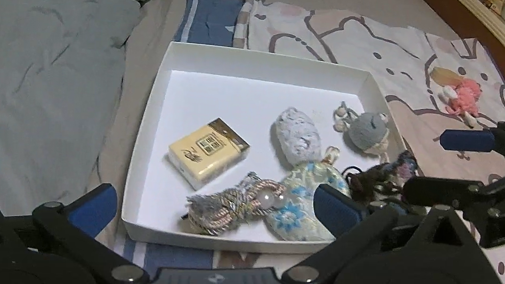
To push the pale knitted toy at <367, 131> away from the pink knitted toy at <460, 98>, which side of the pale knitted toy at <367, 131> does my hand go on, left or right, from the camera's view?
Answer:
right
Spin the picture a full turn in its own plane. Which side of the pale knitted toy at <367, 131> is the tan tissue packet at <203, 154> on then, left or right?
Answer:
left
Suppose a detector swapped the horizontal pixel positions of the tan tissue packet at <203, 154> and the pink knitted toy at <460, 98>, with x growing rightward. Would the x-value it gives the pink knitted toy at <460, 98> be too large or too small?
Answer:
too small
